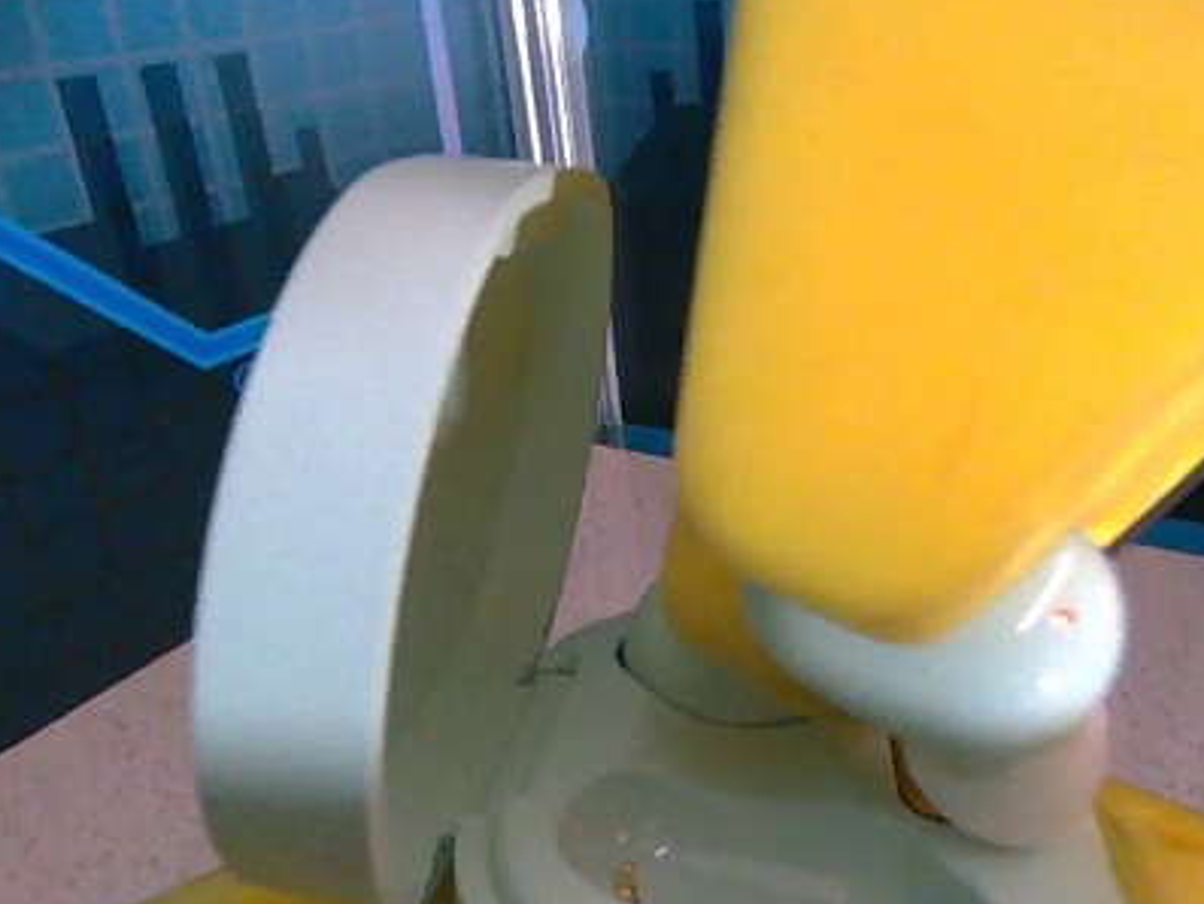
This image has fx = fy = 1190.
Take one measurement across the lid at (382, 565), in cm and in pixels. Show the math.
Physical span ≈ 3.7 cm
Endpoints: (310, 892), (473, 161)
Apparent span = √((473 − 310)² + (892 − 161)²) = 749 px
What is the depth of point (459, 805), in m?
0.07
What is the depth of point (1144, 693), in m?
0.55
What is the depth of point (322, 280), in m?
0.05
